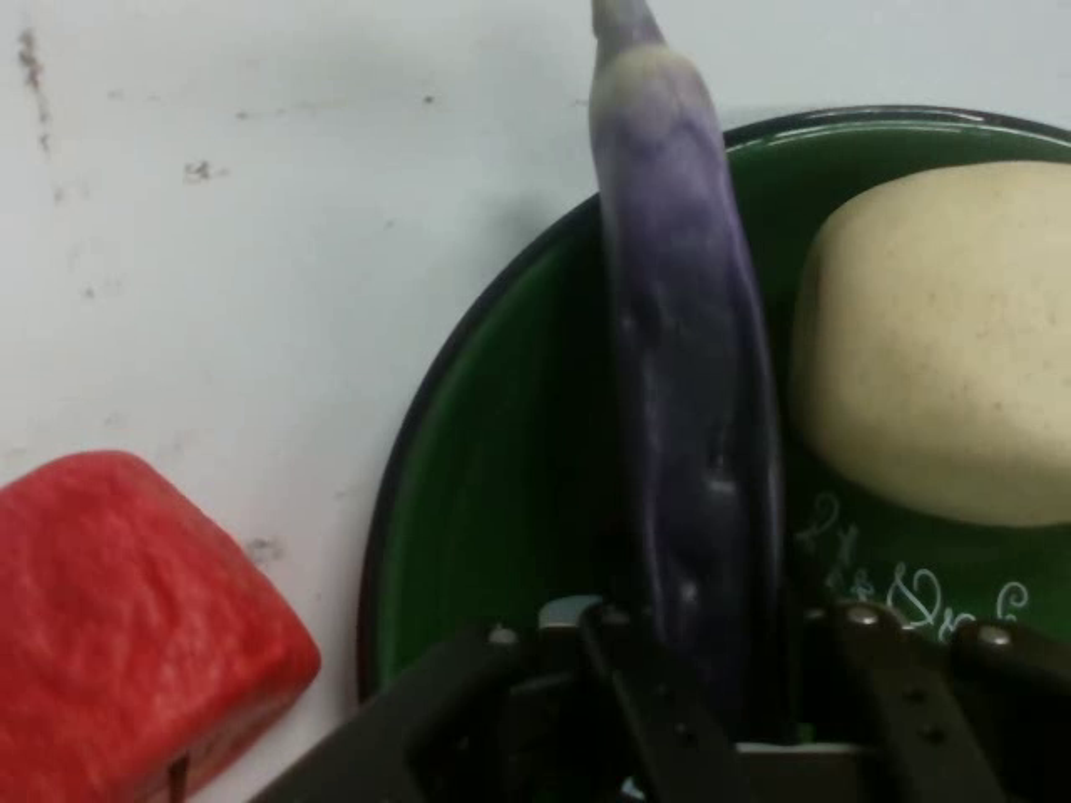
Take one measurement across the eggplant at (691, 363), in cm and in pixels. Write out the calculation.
Actual span ≈ 2.4 cm
Opposite edges: (619, 371), (768, 355)
Span in the image = √((768 − 619)² + (371 − 355)²) = 150 px
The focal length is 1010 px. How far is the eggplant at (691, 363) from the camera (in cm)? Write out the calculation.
Distance = focal length × actual span / span in the image = 1010 × 2.4 / 150 = 16.2 cm
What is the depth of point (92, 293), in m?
0.248
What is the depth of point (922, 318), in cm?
17.6
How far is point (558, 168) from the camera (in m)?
0.255
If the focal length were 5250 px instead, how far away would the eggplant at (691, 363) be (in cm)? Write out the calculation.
Distance = focal length × actual span / span in the image = 5250 × 2.4 / 150 = 84.0 cm
